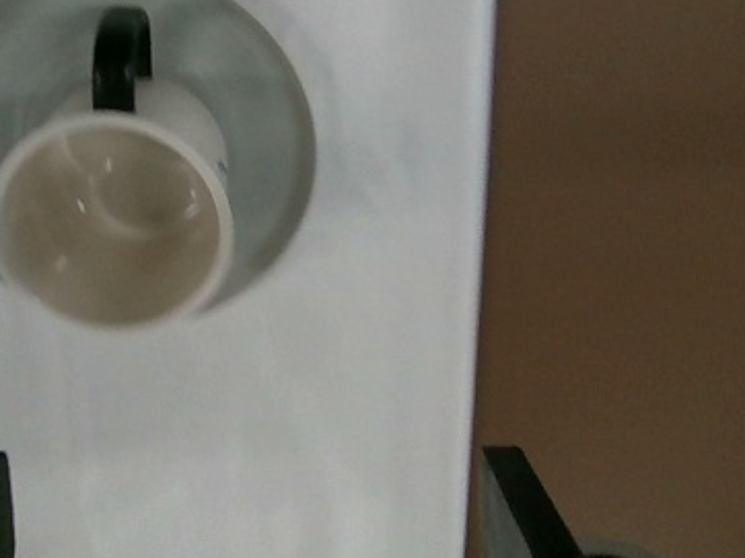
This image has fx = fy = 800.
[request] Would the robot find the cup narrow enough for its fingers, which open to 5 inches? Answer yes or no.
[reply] yes
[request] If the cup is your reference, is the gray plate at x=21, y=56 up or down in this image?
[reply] up
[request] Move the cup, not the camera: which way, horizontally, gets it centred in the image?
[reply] right
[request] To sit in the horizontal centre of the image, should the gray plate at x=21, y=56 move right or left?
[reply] right
